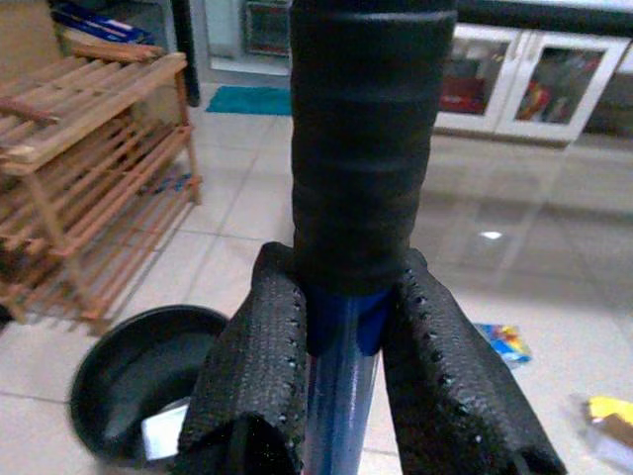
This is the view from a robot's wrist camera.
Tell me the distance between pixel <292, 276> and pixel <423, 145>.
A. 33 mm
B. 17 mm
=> A
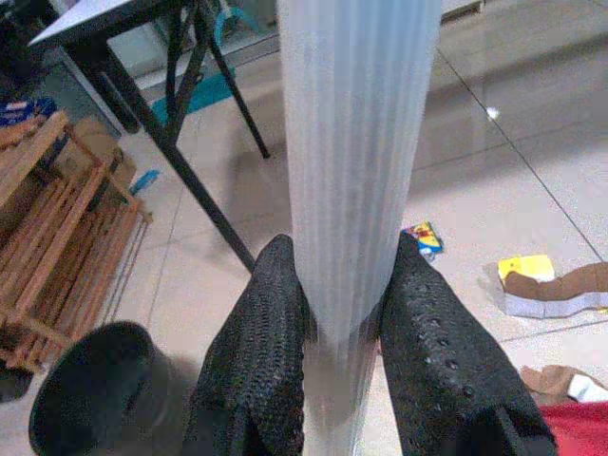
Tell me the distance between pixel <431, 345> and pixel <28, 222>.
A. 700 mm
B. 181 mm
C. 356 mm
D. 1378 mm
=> D
